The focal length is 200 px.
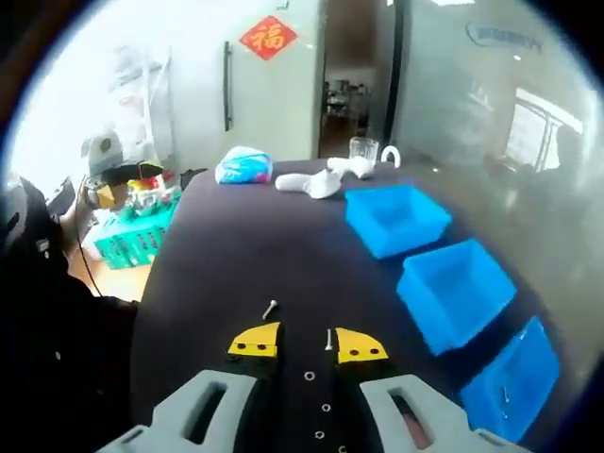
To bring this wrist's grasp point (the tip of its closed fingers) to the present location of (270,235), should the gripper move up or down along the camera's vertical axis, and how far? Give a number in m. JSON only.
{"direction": "up", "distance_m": 0.052}

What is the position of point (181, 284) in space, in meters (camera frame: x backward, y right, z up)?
(-0.223, -0.179, -0.070)

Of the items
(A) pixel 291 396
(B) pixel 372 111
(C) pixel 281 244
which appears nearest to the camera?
(A) pixel 291 396

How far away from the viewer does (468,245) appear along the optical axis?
23.9 cm

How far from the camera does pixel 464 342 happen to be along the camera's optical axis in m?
0.131

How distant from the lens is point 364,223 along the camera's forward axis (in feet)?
0.963

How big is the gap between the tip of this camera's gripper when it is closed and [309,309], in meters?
0.094

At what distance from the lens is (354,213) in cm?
31.7

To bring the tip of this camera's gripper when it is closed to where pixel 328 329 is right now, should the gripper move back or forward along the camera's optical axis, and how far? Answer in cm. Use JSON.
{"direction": "forward", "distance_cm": 6.8}

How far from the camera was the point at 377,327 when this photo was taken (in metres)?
0.197

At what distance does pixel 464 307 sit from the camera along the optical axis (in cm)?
20.9

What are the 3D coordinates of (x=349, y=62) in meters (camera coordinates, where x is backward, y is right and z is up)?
(-1.001, 0.253, 1.189)

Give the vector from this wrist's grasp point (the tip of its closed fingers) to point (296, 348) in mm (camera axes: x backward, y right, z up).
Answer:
(-50, -28, -61)

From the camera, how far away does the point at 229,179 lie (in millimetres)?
439

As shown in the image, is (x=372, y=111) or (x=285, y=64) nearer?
(x=372, y=111)

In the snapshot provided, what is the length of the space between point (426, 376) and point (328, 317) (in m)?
0.132

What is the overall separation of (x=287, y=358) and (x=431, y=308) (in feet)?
0.509

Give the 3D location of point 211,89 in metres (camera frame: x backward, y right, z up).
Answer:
(-1.101, -0.784, 1.115)

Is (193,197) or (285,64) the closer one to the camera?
(193,197)

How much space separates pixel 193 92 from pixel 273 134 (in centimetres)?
79.2

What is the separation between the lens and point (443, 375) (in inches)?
5.60

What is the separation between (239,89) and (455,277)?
65.95 inches

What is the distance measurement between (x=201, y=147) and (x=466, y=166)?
177.3 cm

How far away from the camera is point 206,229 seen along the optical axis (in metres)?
0.314

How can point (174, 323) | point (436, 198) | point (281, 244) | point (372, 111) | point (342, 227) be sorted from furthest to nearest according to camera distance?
point (372, 111) → point (436, 198) → point (342, 227) → point (281, 244) → point (174, 323)

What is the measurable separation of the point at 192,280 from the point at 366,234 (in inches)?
10.25

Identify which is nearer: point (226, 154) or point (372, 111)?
point (372, 111)
